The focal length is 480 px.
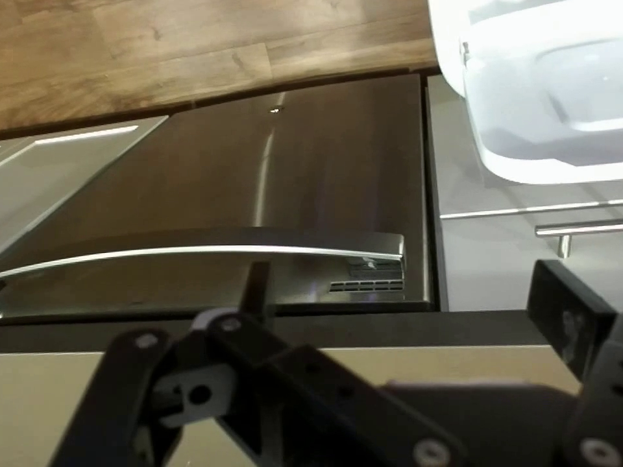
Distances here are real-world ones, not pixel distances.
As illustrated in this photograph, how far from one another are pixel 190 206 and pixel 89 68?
2.786ft

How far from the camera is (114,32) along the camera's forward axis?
1.247 metres

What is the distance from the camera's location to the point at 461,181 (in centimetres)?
60.6

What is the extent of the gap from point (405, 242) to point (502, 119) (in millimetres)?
153

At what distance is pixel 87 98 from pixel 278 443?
1471 mm

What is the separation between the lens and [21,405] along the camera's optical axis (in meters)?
0.514

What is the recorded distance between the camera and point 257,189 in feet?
2.333

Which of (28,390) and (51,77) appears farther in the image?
(51,77)

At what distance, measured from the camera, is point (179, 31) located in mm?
1217

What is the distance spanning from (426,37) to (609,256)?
0.844 meters

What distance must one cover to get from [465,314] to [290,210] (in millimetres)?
303

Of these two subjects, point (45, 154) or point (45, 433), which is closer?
point (45, 433)

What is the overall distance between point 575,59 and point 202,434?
0.559 m

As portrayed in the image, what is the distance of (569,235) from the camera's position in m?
0.430

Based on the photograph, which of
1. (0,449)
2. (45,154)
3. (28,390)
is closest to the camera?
(28,390)

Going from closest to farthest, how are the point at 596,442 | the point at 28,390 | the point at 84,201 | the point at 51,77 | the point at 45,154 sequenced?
the point at 596,442, the point at 28,390, the point at 84,201, the point at 45,154, the point at 51,77

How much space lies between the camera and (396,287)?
0.436 metres

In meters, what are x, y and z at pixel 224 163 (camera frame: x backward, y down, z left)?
(-0.835, -0.123, 0.153)

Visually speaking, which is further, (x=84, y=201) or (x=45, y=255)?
(x=84, y=201)

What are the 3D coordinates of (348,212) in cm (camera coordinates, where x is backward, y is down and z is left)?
(-59.0, -2.6, -4.6)

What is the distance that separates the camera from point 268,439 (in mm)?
100

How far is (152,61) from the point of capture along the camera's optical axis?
50.00 inches

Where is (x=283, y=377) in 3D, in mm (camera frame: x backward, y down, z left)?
(-88, 27, 5)
